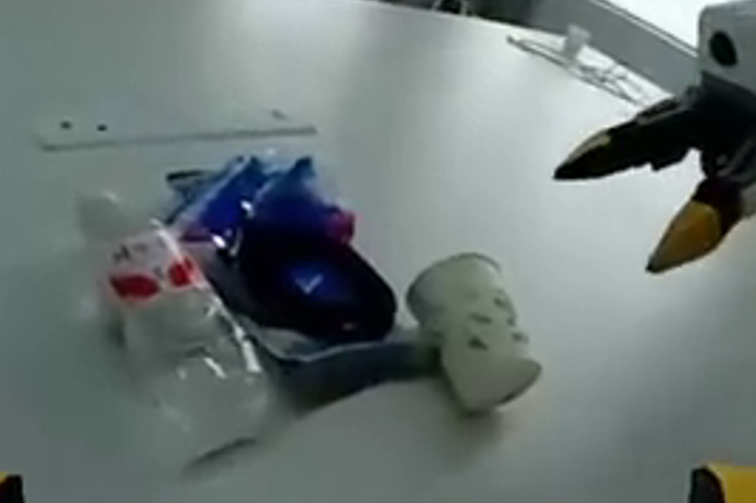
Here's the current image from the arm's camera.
Input: At which pixel can you see a blue bag, and how far away, in m? (Use "missing" if it's out of view.)
Output: [285, 223], 0.407 meters
Input: Point to a flat white strip, then give the depth in m. (Use "missing" if it's out of view.)
Output: [149, 132], 0.522 meters
Input: Locate the white paper cup with one point. (Use "missing" if it's out of view.)
Output: [478, 331]
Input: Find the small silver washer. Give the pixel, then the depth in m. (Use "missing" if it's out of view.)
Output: missing
